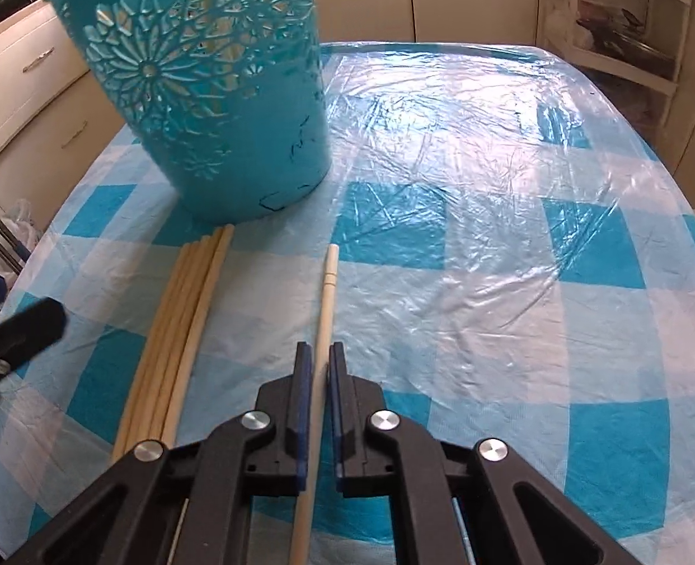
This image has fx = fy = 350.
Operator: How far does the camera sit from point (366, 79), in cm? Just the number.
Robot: 25.9
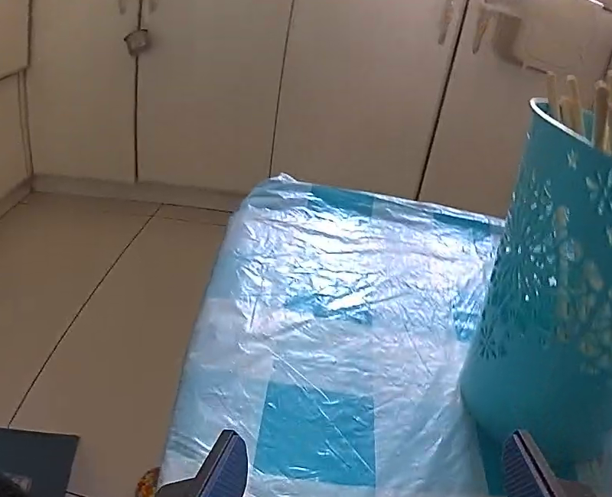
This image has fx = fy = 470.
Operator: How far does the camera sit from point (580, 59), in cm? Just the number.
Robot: 80.1
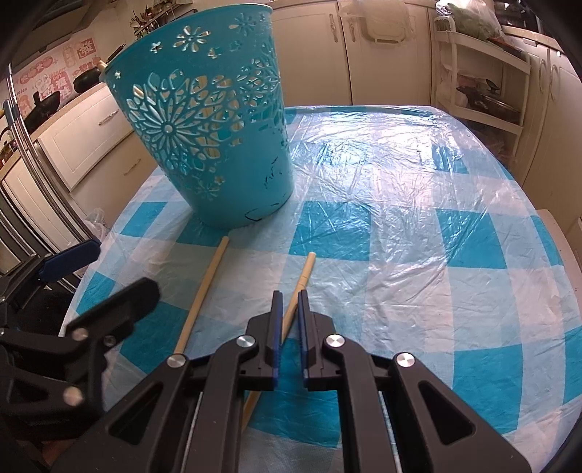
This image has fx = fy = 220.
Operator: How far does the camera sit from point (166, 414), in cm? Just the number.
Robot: 4.1
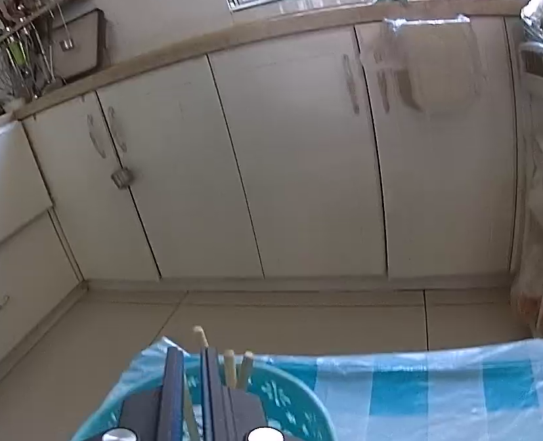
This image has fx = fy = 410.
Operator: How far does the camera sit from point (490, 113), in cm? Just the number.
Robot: 83.2
